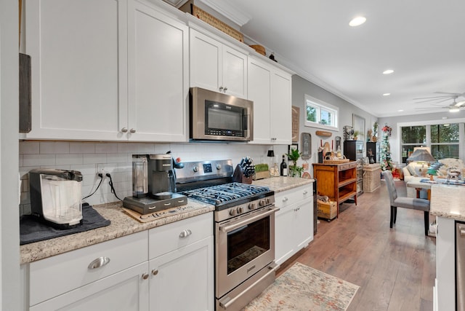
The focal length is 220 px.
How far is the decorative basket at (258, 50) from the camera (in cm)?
259.1
